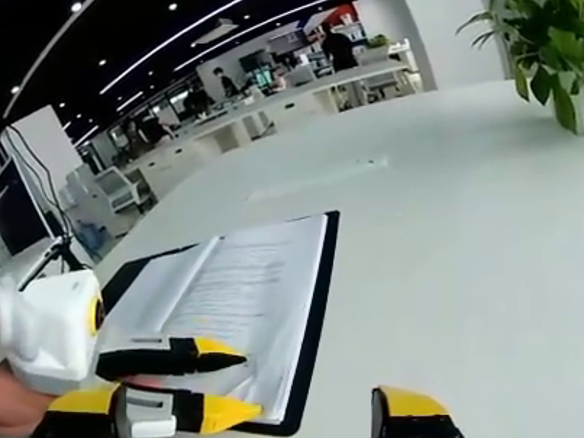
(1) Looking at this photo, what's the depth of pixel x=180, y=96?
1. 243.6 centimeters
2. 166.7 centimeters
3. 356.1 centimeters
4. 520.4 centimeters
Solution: 4
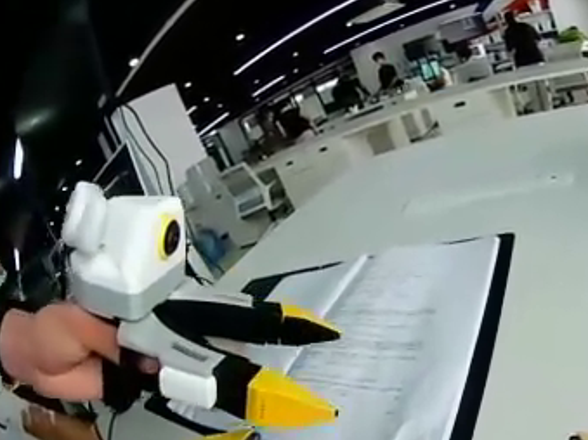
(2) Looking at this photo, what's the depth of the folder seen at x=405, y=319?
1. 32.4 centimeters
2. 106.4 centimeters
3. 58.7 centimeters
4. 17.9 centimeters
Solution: 1
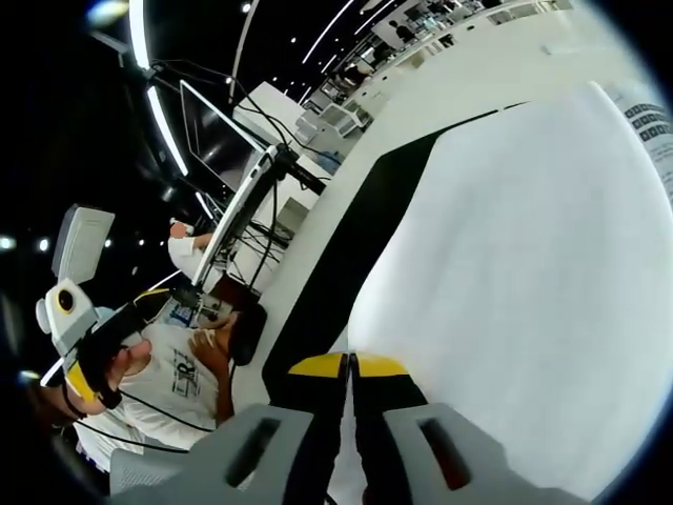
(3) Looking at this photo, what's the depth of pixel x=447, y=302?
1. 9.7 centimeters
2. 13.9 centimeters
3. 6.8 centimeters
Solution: 1
